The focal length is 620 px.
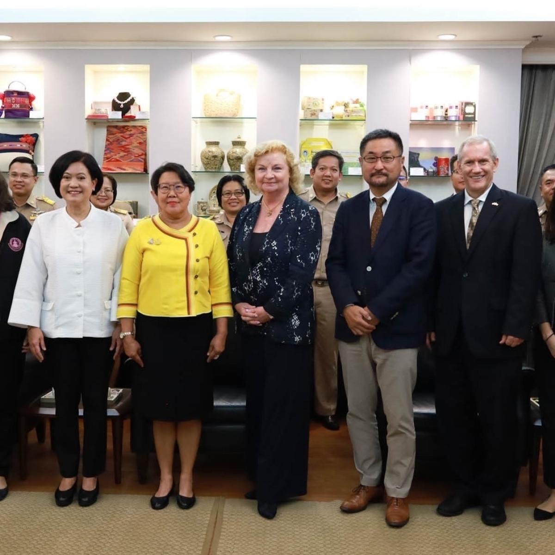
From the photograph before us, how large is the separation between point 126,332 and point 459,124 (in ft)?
13.0

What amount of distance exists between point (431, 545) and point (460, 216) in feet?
4.66

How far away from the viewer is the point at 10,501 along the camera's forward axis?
2.98m

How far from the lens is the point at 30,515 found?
2.82 m

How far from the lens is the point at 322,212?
4.17 m

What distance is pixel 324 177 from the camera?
4125mm

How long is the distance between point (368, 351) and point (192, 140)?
131 inches

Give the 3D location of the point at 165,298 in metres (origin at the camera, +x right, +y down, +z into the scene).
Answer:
(-0.50, 0.09, 2.77)

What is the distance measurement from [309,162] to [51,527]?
12.4 ft

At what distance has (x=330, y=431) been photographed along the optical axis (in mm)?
4055

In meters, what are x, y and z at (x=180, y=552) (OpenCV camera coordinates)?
(-0.39, 1.11, 2.51)

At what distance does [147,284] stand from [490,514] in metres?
1.85

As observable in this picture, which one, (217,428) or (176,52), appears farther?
(176,52)

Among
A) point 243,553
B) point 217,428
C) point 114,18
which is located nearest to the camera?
point 243,553

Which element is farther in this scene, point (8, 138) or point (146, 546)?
point (8, 138)

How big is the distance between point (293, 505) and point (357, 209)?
4.70 ft

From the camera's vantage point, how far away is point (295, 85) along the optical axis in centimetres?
539

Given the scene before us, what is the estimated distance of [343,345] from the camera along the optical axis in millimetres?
2893

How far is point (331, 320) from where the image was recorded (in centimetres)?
410

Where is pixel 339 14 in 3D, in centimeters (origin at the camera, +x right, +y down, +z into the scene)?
(48, -203, 481)

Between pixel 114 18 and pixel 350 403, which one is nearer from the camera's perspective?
pixel 350 403

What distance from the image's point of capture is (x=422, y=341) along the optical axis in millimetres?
2762

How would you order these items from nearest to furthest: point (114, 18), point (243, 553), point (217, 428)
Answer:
point (243, 553) → point (217, 428) → point (114, 18)
